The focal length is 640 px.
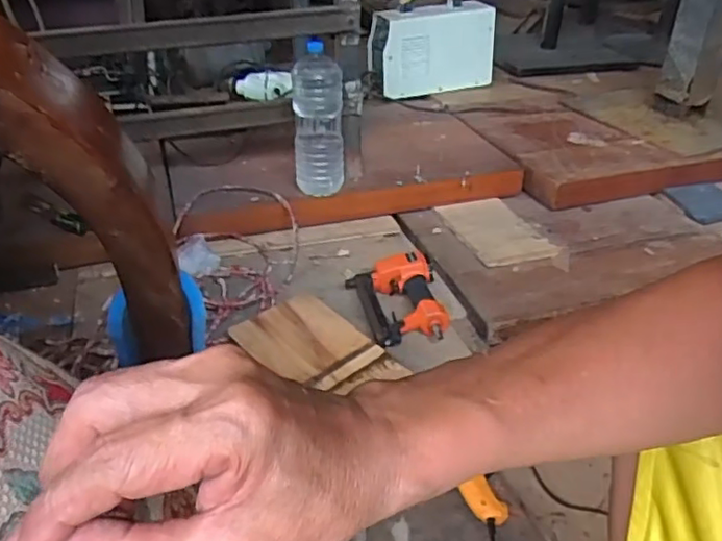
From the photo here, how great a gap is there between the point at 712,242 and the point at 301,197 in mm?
866

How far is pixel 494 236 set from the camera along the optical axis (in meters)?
1.371

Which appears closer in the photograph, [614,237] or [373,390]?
[373,390]

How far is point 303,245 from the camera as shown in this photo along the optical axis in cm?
138.0

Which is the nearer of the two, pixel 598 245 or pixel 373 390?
pixel 373 390

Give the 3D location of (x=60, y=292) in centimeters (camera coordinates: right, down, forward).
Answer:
(-58.0, 4.2, 123.1)

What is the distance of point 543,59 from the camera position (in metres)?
2.293

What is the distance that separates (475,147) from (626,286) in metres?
0.574

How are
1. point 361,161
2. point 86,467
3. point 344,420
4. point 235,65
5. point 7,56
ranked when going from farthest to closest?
point 235,65 → point 361,161 → point 7,56 → point 344,420 → point 86,467

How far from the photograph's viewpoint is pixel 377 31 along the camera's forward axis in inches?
80.05

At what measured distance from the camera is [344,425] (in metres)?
0.250

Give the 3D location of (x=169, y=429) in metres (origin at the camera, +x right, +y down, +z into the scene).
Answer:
(-0.062, 0.051, 0.205)

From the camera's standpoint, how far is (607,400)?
28.8 centimetres

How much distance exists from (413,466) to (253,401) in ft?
0.267

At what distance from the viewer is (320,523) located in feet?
0.747

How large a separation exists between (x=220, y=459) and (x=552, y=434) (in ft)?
0.498

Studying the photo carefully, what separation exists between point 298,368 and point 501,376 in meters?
0.735

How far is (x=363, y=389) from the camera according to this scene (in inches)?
11.16

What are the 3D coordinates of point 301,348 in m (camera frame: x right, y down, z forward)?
(-0.097, 0.127, 1.040)

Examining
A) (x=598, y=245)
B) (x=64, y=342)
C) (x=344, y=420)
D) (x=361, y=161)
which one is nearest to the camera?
(x=344, y=420)

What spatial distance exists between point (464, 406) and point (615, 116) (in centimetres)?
173.0

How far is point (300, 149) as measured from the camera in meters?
1.365
